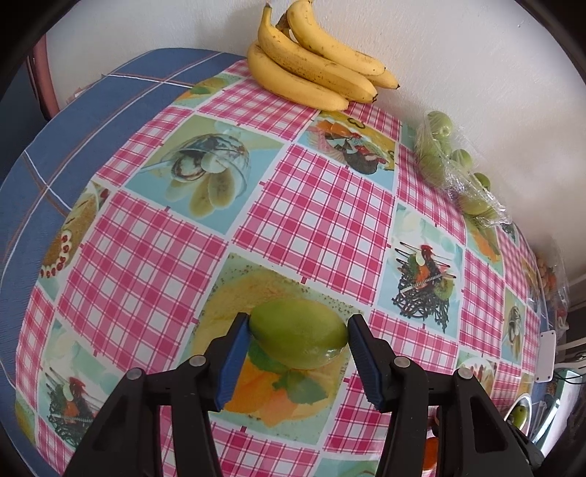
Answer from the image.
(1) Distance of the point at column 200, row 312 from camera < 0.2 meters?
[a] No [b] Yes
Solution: [b]
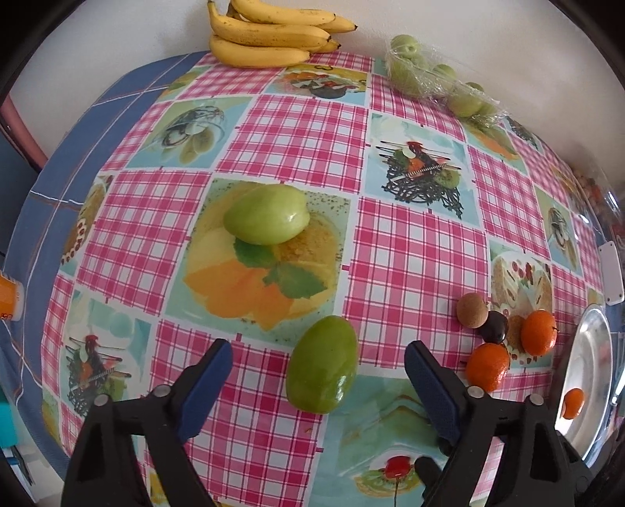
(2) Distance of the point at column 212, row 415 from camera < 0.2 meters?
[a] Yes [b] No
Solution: [a]
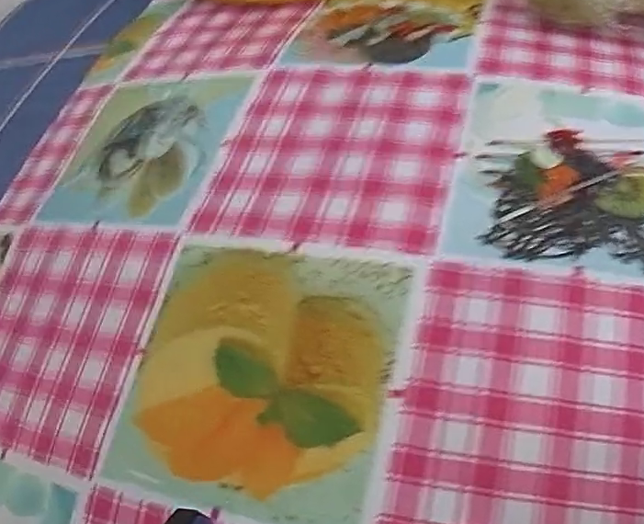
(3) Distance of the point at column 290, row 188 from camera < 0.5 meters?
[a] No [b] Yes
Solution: [b]
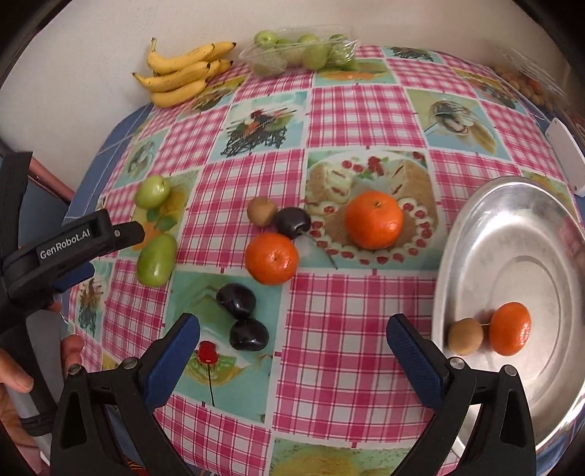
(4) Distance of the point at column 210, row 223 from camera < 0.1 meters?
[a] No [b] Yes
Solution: [a]
